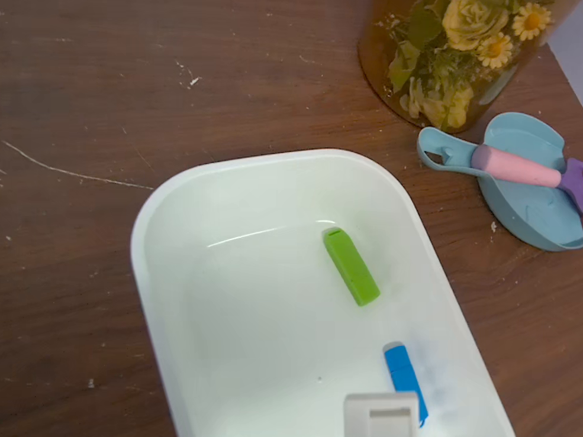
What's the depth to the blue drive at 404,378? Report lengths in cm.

About 26.2cm.

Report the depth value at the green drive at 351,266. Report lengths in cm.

About 28.9cm.

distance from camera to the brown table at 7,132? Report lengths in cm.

About 30.8cm.

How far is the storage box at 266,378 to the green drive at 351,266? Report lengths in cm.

About 9.2cm.

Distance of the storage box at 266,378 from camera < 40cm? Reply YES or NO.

YES.

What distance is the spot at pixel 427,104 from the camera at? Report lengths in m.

About 0.365m.

